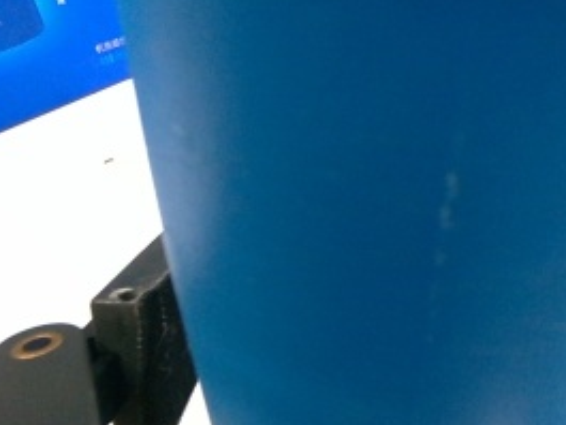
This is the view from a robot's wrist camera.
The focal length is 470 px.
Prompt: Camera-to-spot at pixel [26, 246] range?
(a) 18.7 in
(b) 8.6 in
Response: (b)

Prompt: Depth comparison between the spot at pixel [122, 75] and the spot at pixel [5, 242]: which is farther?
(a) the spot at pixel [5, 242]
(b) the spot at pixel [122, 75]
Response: (b)

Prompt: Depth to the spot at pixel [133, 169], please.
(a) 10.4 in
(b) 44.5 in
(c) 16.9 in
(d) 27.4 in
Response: (a)

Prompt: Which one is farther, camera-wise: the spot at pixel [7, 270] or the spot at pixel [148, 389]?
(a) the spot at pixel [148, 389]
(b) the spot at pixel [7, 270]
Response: (b)

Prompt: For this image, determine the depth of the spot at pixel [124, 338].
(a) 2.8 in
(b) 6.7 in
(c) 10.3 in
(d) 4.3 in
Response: (a)

